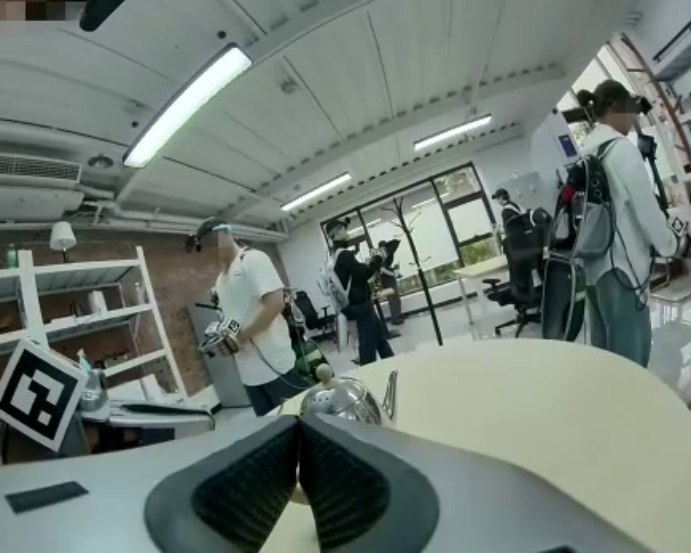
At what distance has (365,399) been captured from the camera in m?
0.311

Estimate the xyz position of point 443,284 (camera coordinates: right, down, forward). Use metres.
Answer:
(2.027, 0.144, 4.938)

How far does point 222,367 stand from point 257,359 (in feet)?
6.447

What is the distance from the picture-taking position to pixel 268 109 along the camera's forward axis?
212.9 centimetres

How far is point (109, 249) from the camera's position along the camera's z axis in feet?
6.398

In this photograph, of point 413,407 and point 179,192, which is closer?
point 413,407

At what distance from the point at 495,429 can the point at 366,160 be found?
14.351ft

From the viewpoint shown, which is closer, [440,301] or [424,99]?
[424,99]

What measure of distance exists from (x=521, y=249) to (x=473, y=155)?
11.395ft

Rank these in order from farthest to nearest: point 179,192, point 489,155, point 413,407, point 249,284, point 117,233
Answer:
point 489,155, point 179,192, point 117,233, point 249,284, point 413,407

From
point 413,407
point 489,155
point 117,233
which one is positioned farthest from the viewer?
point 489,155

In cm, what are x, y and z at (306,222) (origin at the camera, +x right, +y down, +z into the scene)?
(-79.9, -114.9, 498.0)

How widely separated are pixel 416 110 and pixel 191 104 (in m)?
2.877

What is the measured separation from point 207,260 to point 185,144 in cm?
192.2

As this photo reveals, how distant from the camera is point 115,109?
1175 millimetres

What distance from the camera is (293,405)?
73.1 cm

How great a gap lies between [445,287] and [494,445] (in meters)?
4.909

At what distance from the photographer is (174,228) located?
8.999 feet

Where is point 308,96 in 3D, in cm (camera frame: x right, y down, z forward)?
(-31.6, -186.0, 218.1)

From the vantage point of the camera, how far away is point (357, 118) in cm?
287.7

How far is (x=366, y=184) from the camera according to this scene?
4.956 metres

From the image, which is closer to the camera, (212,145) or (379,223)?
(212,145)

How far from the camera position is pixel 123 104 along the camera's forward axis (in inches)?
46.81
